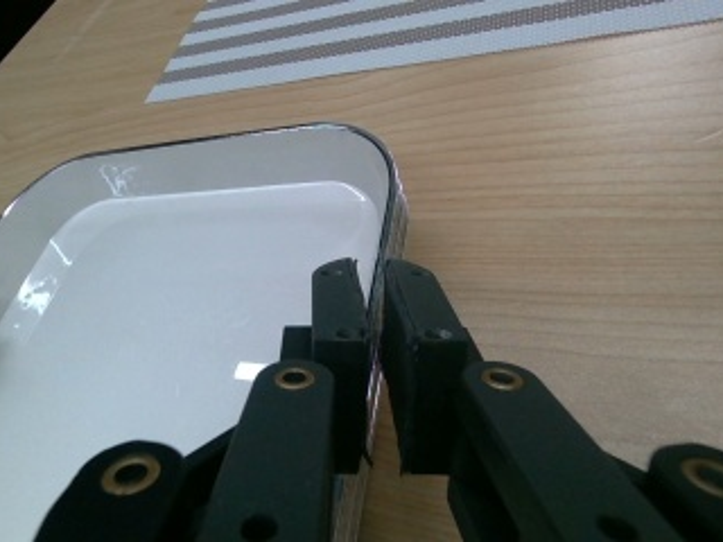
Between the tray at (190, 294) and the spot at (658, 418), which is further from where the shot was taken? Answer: the tray at (190, 294)
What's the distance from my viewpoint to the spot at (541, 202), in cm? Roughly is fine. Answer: 15cm
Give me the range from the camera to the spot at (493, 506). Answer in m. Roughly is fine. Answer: 0.06m
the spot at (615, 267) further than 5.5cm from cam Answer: yes
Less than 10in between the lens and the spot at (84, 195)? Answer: yes
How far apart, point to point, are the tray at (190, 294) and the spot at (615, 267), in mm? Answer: 126mm
